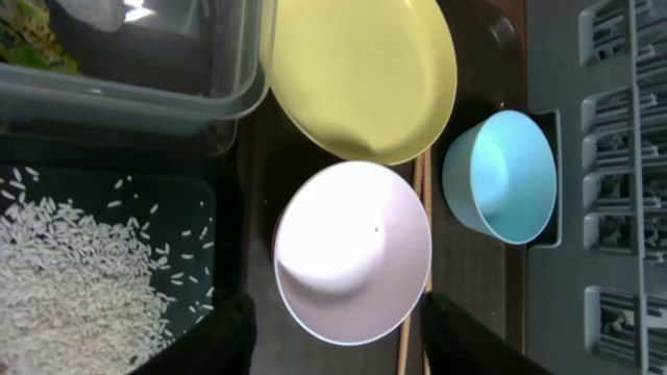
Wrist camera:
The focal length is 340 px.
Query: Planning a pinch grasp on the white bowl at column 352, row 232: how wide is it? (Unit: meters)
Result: 0.114
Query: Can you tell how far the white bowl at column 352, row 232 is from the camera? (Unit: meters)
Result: 0.273
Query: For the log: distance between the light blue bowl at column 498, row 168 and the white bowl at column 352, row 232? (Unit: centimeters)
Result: 18.3
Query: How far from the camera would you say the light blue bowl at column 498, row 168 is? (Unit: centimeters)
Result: 35.0
